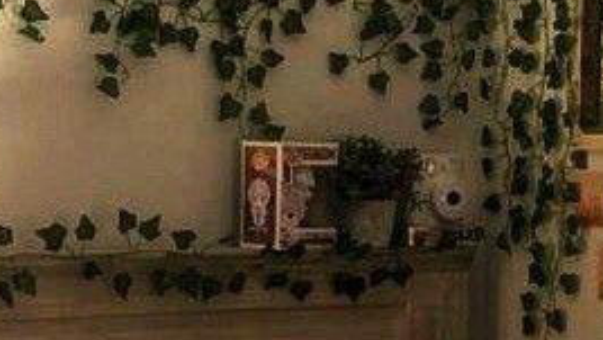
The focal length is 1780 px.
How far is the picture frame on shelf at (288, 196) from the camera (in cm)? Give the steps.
Edge pixels: (287, 140), (287, 251)
Physical size ≈ 18.6 cm
Apparent size = 251 − 140 = 111 px
Depth = focal length × physical size ÷ apparent size = 1780 × 18.6 ÷ 111 = 298.3 cm
